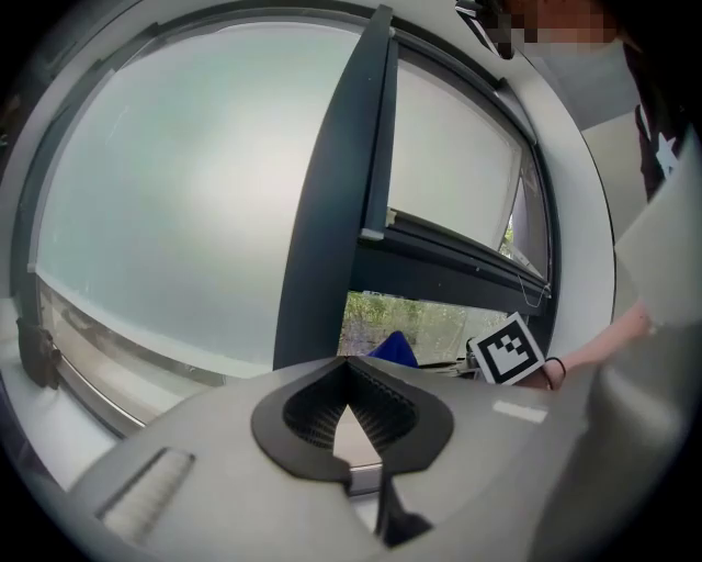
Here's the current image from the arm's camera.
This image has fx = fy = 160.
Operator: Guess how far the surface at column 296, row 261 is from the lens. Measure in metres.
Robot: 0.177 m
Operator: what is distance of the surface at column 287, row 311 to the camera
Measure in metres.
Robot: 0.177 m
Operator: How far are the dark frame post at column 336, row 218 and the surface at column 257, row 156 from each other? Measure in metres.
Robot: 0.232 m
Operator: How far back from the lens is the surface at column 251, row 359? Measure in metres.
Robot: 0.276 m
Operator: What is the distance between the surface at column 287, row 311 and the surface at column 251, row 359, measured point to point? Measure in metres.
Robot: 0.196 m
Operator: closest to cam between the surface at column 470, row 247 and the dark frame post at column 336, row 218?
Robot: The dark frame post at column 336, row 218
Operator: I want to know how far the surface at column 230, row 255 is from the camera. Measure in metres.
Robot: 0.255 m
